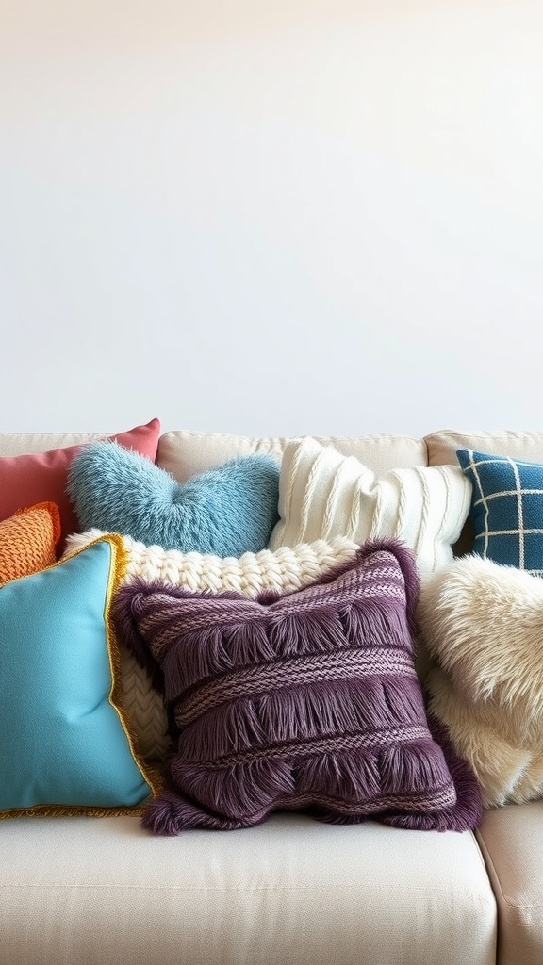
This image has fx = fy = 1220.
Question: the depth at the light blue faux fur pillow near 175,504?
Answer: 7.4 feet

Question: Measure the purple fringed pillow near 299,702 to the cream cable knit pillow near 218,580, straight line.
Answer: 1.0 feet

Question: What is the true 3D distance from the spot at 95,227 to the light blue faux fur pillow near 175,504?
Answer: 2.9 feet

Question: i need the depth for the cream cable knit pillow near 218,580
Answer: 6.7 feet

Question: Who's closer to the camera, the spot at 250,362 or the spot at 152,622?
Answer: the spot at 152,622

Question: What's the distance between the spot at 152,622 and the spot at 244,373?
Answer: 3.4 feet

